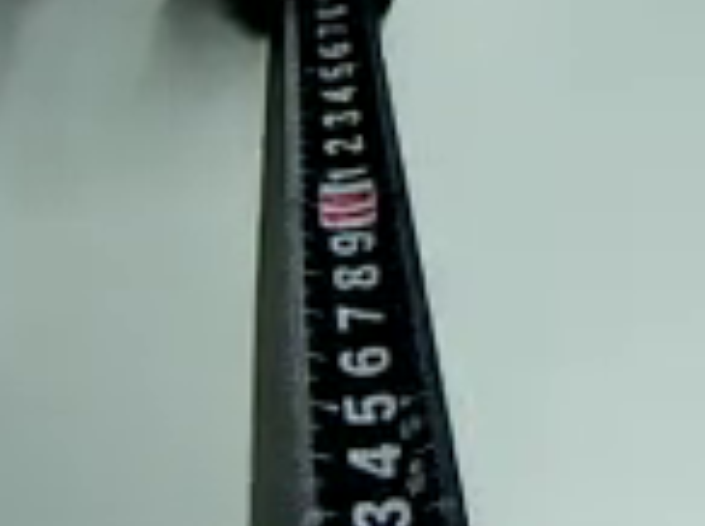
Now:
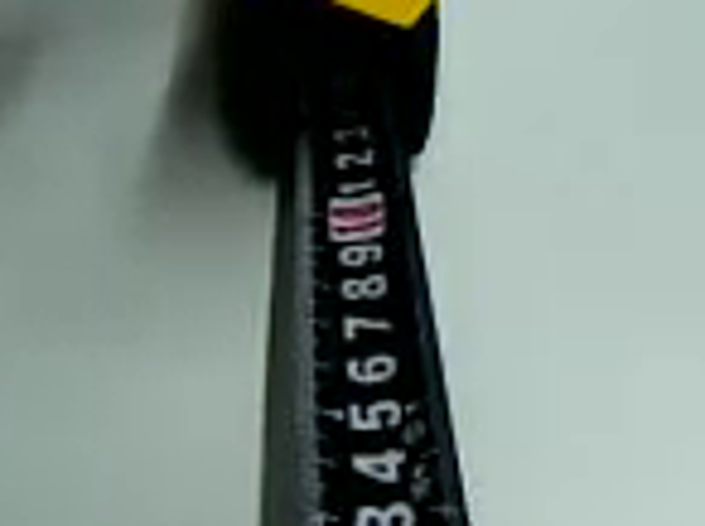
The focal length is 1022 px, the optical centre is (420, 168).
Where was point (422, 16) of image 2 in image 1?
out of view
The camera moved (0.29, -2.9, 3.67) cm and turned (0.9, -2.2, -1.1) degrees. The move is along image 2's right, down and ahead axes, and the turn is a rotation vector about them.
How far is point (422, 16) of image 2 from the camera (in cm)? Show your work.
In image 1: out of view, so can't triangulate
Depth ≈ 21.2 cm
